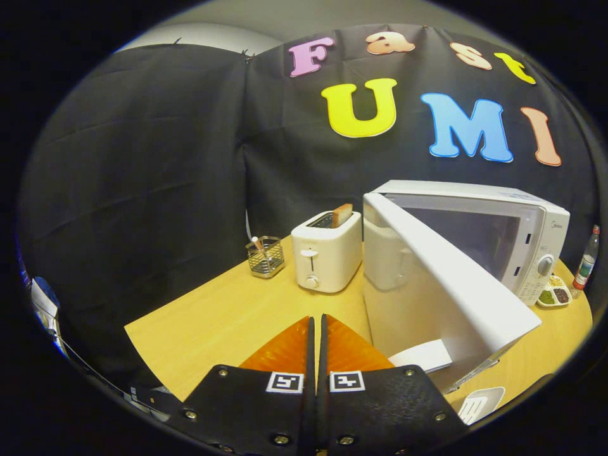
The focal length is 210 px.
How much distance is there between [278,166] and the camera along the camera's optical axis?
907 millimetres

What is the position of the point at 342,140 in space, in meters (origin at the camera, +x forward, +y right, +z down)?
(0.747, 0.145, -0.401)

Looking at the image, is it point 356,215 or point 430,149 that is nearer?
point 356,215

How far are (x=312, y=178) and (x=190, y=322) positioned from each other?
0.741 metres

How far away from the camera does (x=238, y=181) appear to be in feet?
3.104

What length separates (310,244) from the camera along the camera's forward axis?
42.4 centimetres

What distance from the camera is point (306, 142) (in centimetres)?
81.6

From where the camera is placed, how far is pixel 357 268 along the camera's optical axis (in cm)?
53.7

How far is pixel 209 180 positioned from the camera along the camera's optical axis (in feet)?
2.725

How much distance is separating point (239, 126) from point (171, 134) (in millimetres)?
359

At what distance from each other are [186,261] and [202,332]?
53.0cm

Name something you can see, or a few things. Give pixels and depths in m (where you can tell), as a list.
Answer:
- microwave [517,234]
- toaster [325,258]: 0.421 m

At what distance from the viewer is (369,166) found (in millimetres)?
730

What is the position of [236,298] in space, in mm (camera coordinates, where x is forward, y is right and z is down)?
(481, -175, 203)

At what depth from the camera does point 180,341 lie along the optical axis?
1.030ft

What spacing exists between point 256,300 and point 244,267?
0.718ft

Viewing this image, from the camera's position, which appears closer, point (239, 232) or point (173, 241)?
point (173, 241)

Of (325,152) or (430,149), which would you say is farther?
(325,152)
